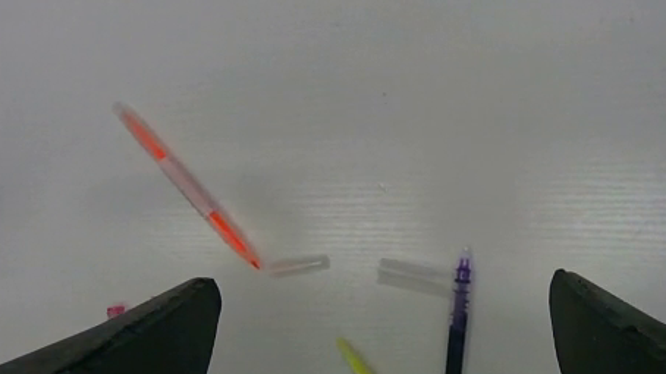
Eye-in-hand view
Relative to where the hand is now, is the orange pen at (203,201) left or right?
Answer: left
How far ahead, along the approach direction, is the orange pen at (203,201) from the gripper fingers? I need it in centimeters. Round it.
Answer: ~16cm
